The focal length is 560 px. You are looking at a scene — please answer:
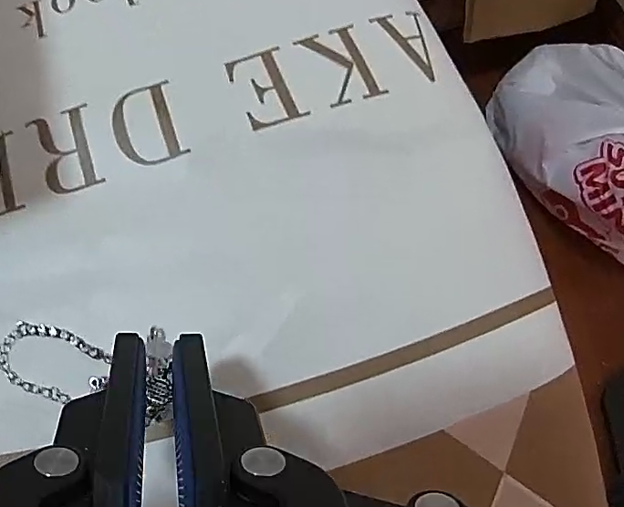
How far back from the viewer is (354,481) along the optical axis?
0.457ft

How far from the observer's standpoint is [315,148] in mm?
163

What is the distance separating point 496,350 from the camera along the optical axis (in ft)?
0.496

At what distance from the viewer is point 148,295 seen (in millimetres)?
148

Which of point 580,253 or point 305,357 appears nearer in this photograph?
point 305,357

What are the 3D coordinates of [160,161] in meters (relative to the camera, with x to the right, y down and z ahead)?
(-0.044, -0.027, 0.159)

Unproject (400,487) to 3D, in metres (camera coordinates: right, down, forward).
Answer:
(0.026, 0.061, 0.140)

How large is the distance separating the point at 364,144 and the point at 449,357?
65mm

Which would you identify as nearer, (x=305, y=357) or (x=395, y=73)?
(x=305, y=357)

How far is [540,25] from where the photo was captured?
0.616 m

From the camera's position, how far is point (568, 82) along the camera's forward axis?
56.9 centimetres

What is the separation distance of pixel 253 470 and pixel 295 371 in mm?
69

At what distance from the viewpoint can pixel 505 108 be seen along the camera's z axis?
610 millimetres

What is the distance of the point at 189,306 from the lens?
5.83 inches

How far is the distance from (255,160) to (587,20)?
2.332 feet

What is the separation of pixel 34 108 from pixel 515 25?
0.597 meters

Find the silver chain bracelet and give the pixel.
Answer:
(44, 363)
